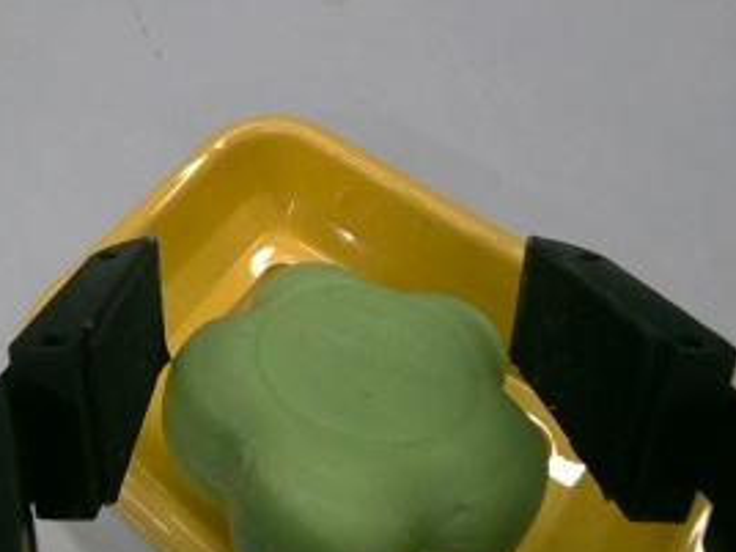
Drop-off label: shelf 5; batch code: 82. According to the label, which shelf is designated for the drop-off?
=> The designated drop-off is shelf 5.
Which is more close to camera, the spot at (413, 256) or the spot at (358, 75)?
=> That's the spot at (413, 256).
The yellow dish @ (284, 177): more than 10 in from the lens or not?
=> No.
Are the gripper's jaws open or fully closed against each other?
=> The gripper's jaws are open, with a gap between them.
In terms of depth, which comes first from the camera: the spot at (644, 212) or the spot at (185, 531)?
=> The spot at (185, 531) is nearer the lens.
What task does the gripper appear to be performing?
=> The gripper appears to be picking up or placing a green lobed object in a yellow dish.
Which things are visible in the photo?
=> A yellow dish, a green flower-shaped object, black gripper jaws and a grey surface.
